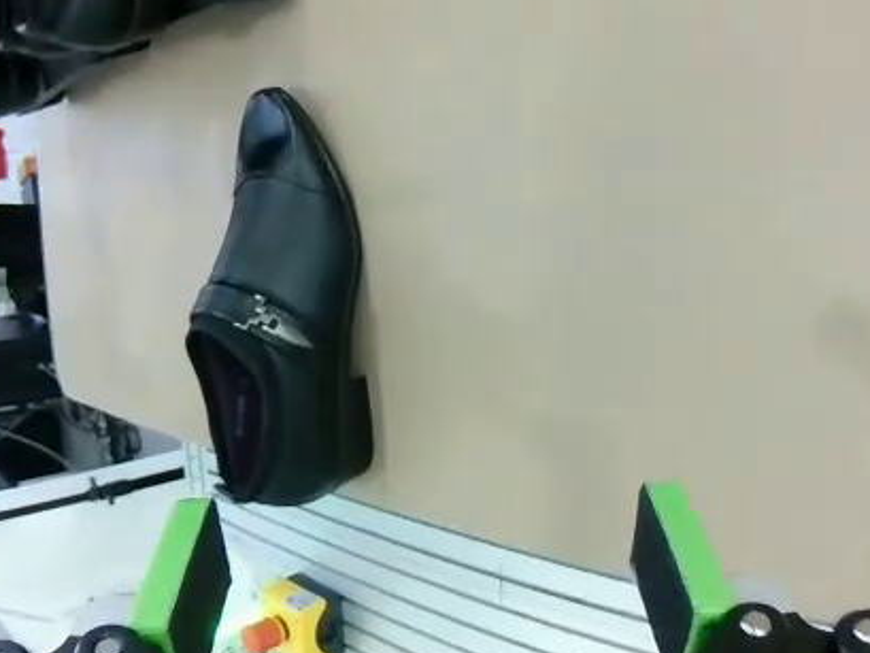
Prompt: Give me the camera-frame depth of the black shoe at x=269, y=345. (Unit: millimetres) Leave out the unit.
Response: 454

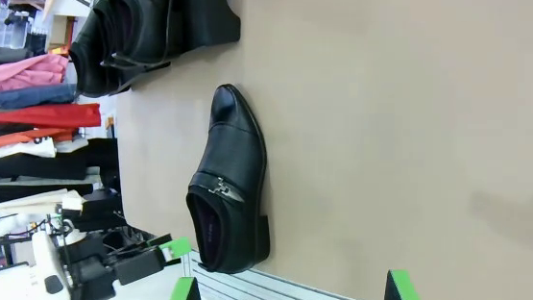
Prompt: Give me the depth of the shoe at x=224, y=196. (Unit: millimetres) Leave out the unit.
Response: 455

